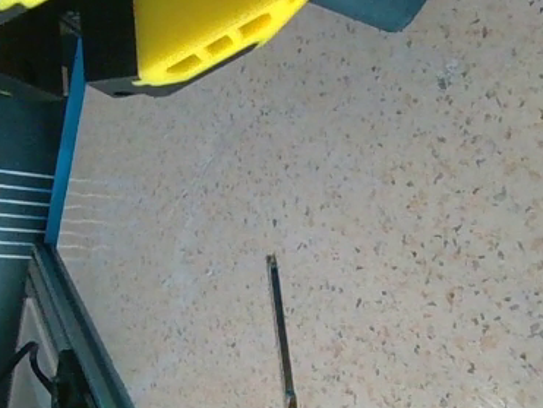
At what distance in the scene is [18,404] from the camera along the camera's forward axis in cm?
74.3

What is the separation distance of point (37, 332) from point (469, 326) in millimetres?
616

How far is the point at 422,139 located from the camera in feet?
0.705

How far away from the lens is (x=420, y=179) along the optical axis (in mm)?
213

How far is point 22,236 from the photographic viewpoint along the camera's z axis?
0.726 meters

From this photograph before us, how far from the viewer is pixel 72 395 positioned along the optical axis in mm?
517

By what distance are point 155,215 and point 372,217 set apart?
0.223 m

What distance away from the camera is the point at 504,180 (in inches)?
7.24

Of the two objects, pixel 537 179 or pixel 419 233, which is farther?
pixel 419 233

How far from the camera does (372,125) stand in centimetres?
23.9

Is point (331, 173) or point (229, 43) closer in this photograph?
point (229, 43)

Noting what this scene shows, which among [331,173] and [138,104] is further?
[138,104]

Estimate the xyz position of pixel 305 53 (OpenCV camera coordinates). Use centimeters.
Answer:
(1.7, -7.3, 28.3)

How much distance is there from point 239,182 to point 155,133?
0.132 metres

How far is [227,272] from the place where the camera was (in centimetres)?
32.6

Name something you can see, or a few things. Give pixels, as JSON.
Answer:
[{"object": "key", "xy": [281, 341]}]

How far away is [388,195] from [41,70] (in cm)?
13.3

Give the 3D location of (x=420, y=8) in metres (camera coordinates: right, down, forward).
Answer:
(0.056, -0.074, 0.218)
